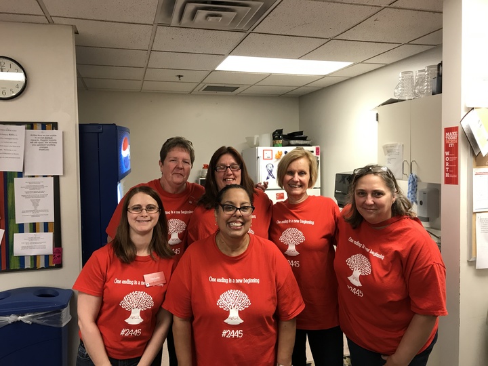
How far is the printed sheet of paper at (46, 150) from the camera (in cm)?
238.7
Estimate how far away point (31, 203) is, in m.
2.40
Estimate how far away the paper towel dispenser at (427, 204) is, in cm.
291.0
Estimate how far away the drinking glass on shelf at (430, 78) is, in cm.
294.1
